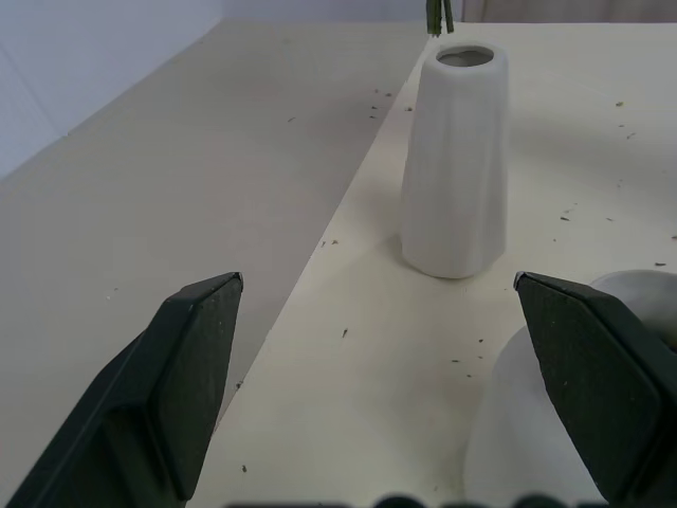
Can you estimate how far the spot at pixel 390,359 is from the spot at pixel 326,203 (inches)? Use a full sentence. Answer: Measured in 3D, the distance from the spot at pixel 326,203 to the spot at pixel 390,359 is 6.5 inches.
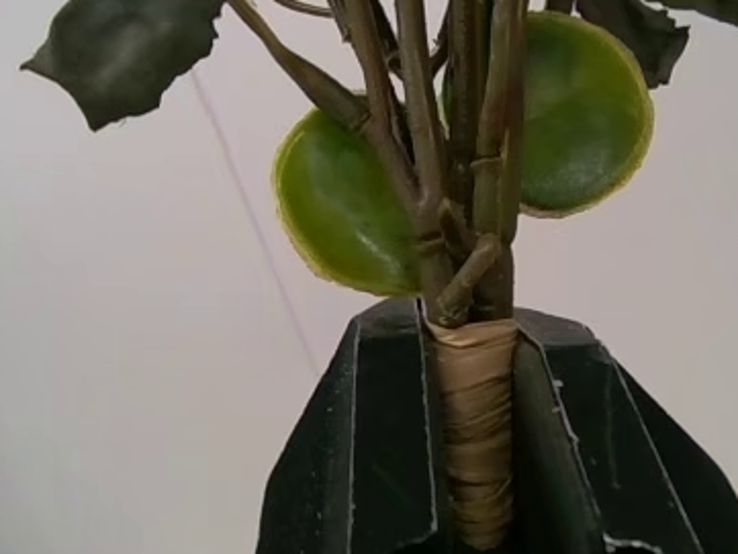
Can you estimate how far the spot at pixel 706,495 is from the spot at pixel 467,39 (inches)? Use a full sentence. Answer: Measured in 3D, the distance from the spot at pixel 467,39 to the spot at pixel 706,495 is 2.0 inches.
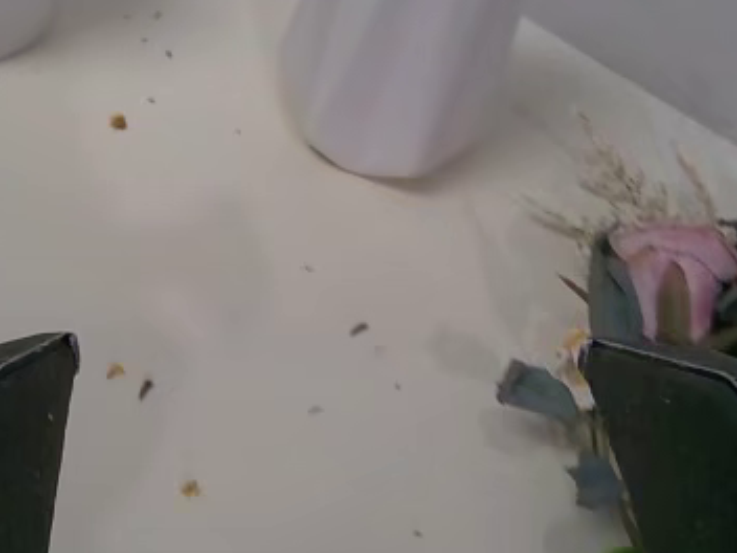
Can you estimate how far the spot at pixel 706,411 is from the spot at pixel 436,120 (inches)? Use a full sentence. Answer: Measured in 3D, the distance from the spot at pixel 436,120 to the spot at pixel 706,411 is 8.7 inches.
